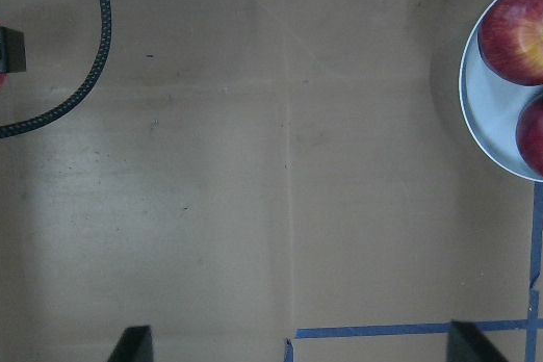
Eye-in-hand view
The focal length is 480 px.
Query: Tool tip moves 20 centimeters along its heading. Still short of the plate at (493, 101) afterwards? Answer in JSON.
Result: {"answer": true}
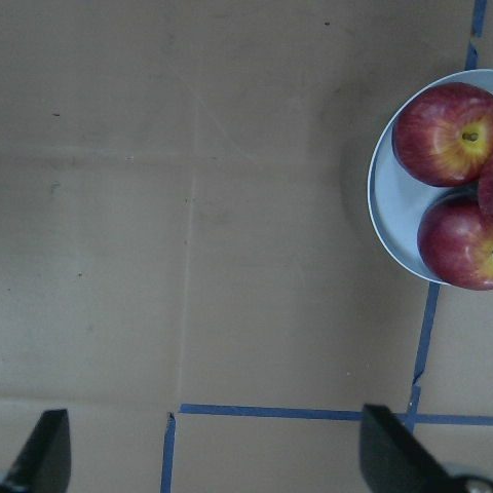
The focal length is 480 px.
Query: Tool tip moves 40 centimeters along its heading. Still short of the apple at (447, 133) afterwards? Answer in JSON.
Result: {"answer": false}
